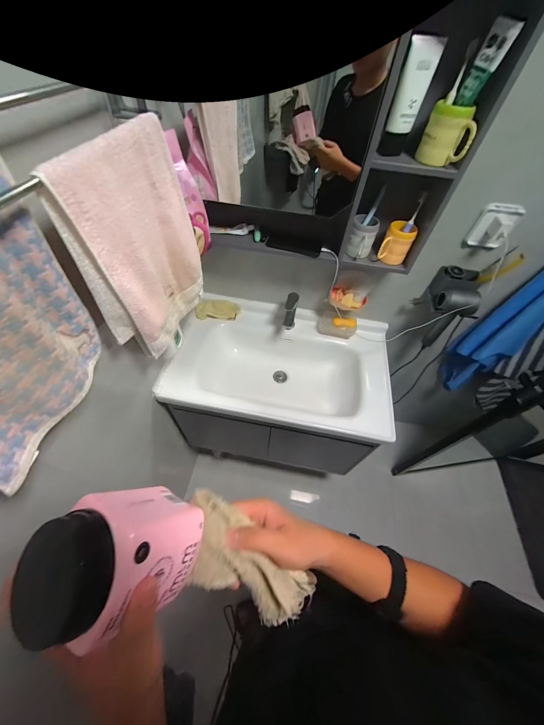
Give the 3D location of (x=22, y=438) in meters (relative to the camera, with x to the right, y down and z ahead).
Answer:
(-0.375, 0.115, 0.390)

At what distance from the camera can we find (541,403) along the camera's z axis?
30.38 inches

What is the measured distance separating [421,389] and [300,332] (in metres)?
0.715

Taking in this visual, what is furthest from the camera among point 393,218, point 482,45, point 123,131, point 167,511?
point 393,218

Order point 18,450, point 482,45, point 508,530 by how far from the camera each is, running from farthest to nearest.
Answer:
point 508,530 > point 482,45 > point 18,450

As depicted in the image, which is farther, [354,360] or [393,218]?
[354,360]

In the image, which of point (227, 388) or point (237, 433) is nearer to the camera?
point (227, 388)

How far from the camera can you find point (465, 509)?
4.842 ft

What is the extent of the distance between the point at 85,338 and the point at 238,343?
0.667 m

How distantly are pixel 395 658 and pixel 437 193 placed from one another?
87.0 centimetres

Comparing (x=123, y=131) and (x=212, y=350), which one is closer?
(x=123, y=131)

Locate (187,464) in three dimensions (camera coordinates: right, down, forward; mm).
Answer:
(-438, 533, 1353)

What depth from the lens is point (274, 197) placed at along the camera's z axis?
2088mm

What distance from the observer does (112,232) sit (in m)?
0.432

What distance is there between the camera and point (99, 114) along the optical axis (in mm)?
486

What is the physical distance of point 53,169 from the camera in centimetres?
32.4

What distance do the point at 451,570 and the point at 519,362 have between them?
1139 millimetres

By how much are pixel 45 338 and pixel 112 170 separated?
280 millimetres

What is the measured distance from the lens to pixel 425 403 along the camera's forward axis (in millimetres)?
1351

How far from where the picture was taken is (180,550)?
0.762 feet

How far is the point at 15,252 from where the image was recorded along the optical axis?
33.7cm

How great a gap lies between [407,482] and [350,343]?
104.4cm

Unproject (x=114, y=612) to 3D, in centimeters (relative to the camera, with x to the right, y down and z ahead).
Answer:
(-11.2, 17.7, 18.3)
